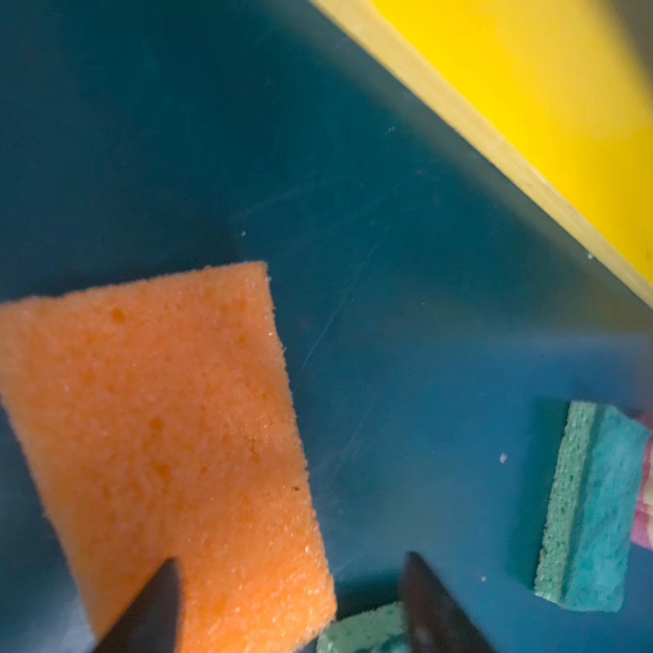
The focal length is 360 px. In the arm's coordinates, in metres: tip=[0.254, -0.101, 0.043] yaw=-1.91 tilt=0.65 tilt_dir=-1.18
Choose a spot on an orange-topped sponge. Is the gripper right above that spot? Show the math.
Orange-topped sponge: at (141, 377)
Spot straight below the gripper: (256, 543)
Offset right in the picture ≈ -0.032 m
Offset up in the picture ≈ 0.047 m
Picture right, in the arm's axes = (cos(yaw), sin(yaw)) = (cos(-1.91), sin(-1.91)) = (-0.333, -0.943)
Picture up, in the arm's axes = (-sin(yaw), cos(yaw)) = (0.943, -0.333)
Move = offset right × picture right + offset up × picture up = -0.032 × (-0.333, -0.943) + 0.047 × (0.943, -0.333) = (0.055, 0.015) m
Target = tip + move = (0.254, -0.101) + (0.055, 0.015) = (0.309, -0.086) m
Distance to move = √(0.055² + 0.015²) = 0.057 m
Lined up (within 0.02 m)? 0.057 ≥ 0.02, so no
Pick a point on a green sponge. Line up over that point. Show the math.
Green sponge: at (583, 559)
Spot straight below the gripper: (256, 543)
Offset right in the picture ≈ 0.206 m
Offset up in the picture ≈ -0.062 m
Picture right, in the arm's axes = (cos(yaw), sin(yaw)) = (cos(-1.91), sin(-1.91)) = (-0.333, -0.943)
Picture up, in the arm's axes = (-sin(yaw), cos(yaw)) = (0.943, -0.333)
Move = offset right × picture right + offset up × picture up = 0.206 × (-0.333, -0.943) + (-0.062) × (0.943, -0.333) = (-0.127, -0.174) m
Target = tip + move = (0.254, -0.101) + (-0.127, -0.174) = (0.127, -0.275) m
Distance to move = √((-0.127)² + (-0.174)²) = 0.215 m
Lined up before moving (within 0.02 m)? 0.215 ≥ 0.02, so no
